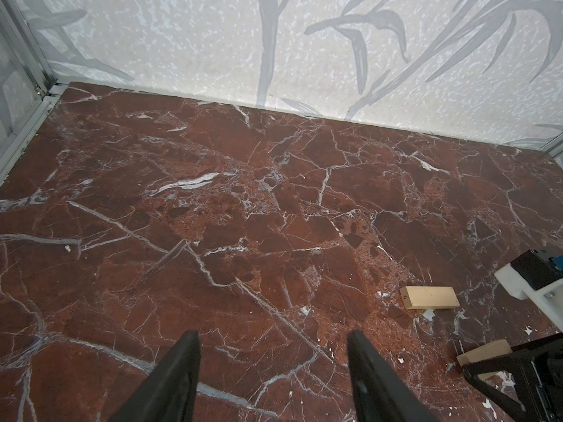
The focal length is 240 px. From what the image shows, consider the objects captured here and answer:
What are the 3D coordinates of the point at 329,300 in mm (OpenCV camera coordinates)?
(60, 106, 301)

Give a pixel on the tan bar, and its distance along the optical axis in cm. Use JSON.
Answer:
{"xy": [430, 298], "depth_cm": 31.8}

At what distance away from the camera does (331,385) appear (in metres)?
0.253

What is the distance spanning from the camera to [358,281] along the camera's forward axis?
0.323 m

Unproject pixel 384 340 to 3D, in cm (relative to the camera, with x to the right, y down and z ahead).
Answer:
(12.4, 14.7, 29.0)

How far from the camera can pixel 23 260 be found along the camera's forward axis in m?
0.247

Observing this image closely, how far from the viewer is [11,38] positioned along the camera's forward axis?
35.0 cm

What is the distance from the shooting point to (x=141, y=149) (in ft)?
1.169

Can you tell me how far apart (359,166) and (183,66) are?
1.214 feet

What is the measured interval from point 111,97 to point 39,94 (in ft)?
0.430

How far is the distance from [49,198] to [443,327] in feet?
1.721

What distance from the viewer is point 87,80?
421 millimetres

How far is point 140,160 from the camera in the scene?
0.345m

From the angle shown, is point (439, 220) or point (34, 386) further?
point (439, 220)

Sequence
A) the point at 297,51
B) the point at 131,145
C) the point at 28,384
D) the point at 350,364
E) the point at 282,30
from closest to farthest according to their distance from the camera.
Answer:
the point at 350,364 < the point at 28,384 < the point at 131,145 < the point at 282,30 < the point at 297,51

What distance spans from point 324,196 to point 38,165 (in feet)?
1.319

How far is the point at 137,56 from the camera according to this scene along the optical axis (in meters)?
0.413
